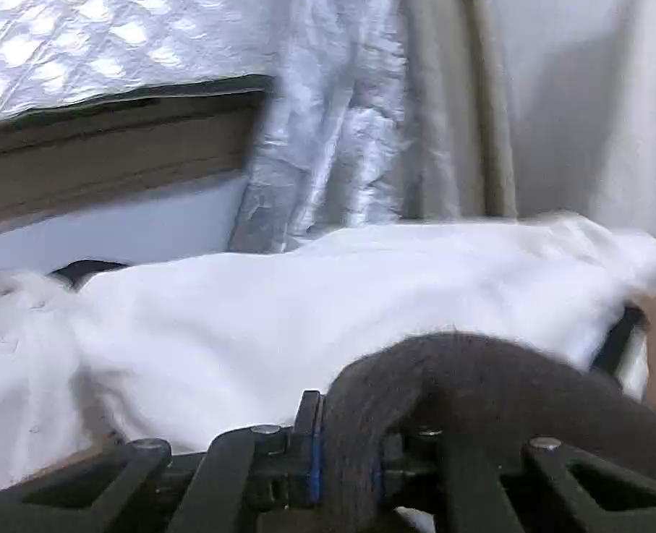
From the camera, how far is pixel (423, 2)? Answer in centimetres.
It's 92.3 centimetres away.
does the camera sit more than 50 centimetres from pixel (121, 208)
yep
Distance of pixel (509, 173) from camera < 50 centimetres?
nope
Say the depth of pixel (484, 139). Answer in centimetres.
Roughly 103.7 centimetres from the viewpoint.
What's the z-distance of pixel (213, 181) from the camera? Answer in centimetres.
Close to 87.1 centimetres.
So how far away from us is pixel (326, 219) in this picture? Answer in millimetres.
The camera is 894 millimetres from pixel (326, 219).
